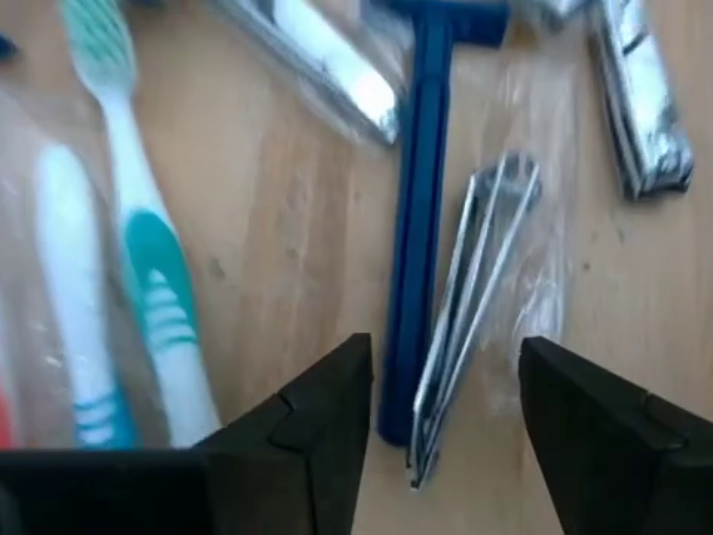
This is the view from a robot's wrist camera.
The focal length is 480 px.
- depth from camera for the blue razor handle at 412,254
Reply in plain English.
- I'd say 0.112 metres.
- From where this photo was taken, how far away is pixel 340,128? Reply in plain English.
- About 0.124 metres from the camera.
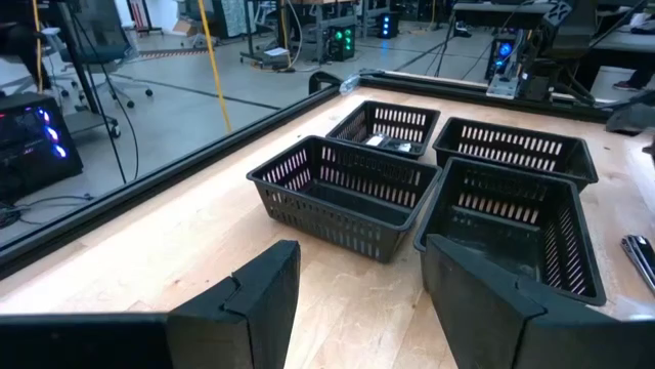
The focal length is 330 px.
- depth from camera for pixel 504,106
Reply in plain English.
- I'd say 0.641 metres.
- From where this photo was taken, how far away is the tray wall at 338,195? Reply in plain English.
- About 0.375 metres from the camera.
